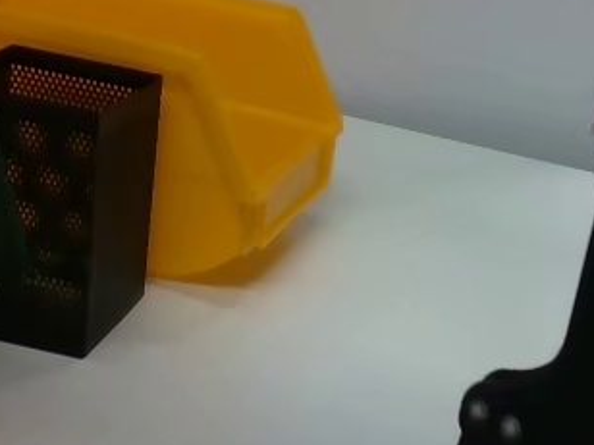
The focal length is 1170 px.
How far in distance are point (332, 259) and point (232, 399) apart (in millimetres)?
161

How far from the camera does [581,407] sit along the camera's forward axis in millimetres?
270

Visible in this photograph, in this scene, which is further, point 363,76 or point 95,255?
point 363,76

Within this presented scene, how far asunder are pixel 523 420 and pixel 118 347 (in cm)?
27.1

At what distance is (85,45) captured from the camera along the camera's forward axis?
1.735ft

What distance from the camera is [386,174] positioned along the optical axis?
0.772 meters

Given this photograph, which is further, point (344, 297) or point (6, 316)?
point (344, 297)

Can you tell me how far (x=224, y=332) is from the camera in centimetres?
53.8

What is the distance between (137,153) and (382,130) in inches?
14.89

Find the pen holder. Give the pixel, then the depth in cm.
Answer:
(45, 197), 47.8 cm

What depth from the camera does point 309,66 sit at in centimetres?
64.1

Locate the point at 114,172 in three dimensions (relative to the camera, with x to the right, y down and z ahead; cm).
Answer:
(-7.4, -2.0, 48.9)

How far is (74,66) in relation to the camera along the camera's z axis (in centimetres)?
53.1

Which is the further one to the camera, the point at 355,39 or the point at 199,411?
the point at 355,39

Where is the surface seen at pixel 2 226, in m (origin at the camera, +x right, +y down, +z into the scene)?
(-0.118, 0.002, 0.486)

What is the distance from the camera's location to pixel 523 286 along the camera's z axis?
0.628m

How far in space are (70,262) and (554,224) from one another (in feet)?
1.132

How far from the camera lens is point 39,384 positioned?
0.479 meters
